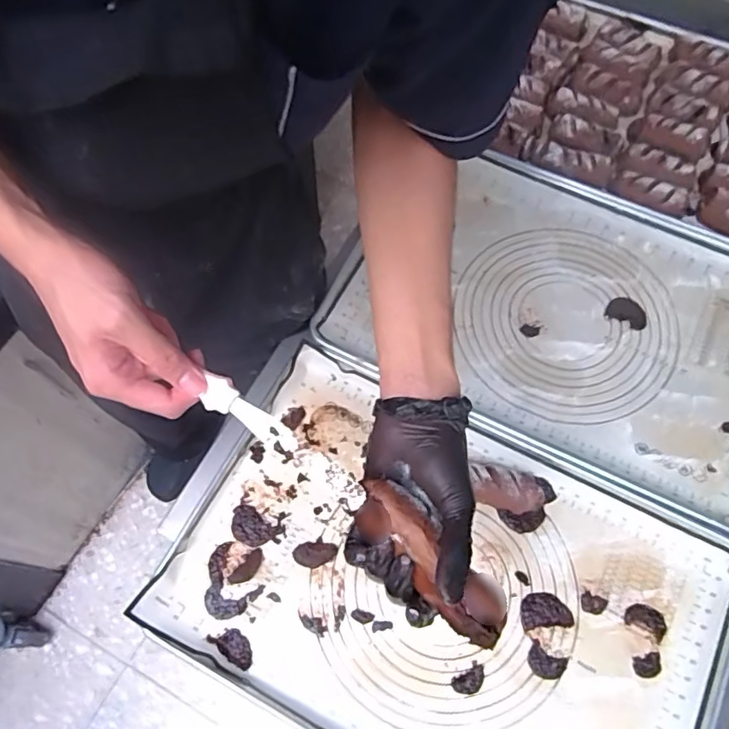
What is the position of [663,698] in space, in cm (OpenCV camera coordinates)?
(31.2, 35.1, 55.4)

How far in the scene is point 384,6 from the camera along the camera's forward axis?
265 millimetres

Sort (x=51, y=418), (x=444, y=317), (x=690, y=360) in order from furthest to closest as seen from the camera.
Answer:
1. (x=51, y=418)
2. (x=690, y=360)
3. (x=444, y=317)

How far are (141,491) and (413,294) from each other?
1.164m

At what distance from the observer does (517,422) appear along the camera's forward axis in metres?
0.688

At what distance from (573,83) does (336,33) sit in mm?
762

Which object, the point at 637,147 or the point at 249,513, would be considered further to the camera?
the point at 637,147

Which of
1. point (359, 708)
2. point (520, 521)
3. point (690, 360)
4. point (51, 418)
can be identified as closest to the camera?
point (359, 708)

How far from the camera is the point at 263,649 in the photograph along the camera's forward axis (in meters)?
0.578

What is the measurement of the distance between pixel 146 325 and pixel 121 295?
0.023m

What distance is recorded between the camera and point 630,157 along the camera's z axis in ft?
2.780

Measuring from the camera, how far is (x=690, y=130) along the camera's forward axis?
859 millimetres

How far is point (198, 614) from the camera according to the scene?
59.1 cm

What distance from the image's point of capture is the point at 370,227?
1.457ft

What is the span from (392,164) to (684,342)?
0.524m

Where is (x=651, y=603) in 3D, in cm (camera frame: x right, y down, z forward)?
(31.7, 26.7, 59.5)

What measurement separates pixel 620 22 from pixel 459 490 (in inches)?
36.21

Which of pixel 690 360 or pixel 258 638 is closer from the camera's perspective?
pixel 258 638

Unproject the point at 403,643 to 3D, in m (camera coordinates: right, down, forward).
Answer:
(0.042, 0.309, 0.580)

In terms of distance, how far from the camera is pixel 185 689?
115.6cm

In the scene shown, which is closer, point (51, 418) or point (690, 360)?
point (690, 360)

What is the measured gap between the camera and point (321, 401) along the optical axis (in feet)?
2.326

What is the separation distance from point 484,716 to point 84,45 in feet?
2.084
